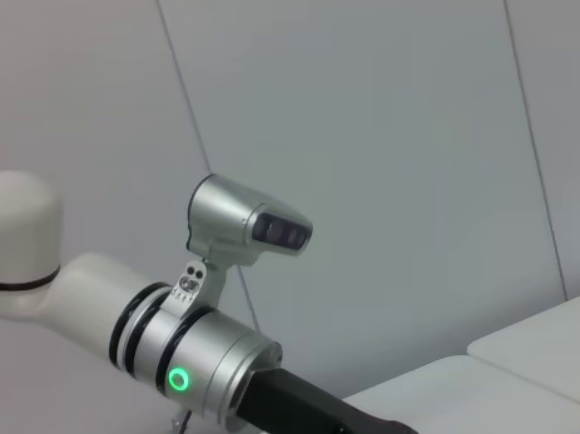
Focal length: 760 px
### how about the spot at (545,232), is it farther than 70 centimetres from the camera
Write 1 for yes and 0 for no.
1

### Length of the straight line joining the spot at (361,230) and the spot at (545,232) in centimetres? A rough figure will do.
25 centimetres.

### What distance is there between the spot at (501,405) and the spot at (327,264) in centimetres? A rough figure will do.
26 centimetres.

### the depth at the spot at (361,230) in centimetres? A rough figure will do.
87 centimetres.

